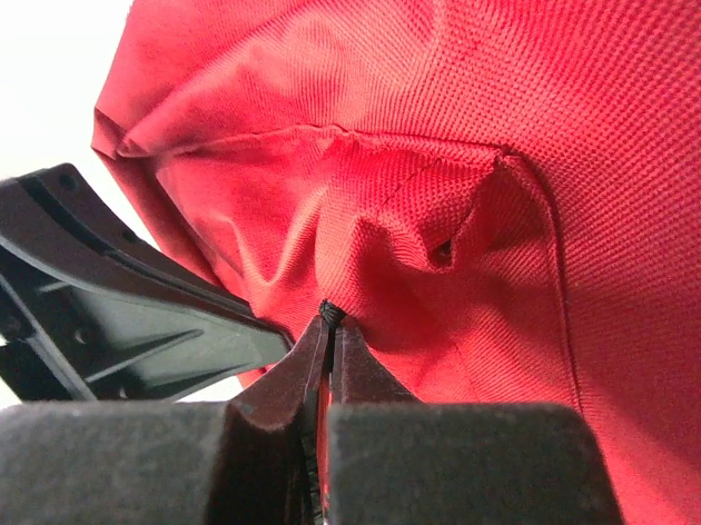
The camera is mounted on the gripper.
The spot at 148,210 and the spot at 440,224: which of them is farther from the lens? It would be the spot at 148,210.
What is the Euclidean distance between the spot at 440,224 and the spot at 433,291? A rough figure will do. Close to 3 centimeters.
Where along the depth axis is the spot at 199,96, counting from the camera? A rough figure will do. Looks like 15 centimeters.
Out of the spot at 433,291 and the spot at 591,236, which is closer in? The spot at 591,236 sits closer.
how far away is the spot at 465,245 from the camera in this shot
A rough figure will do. The camera is 10 centimeters from the spot at 465,245.
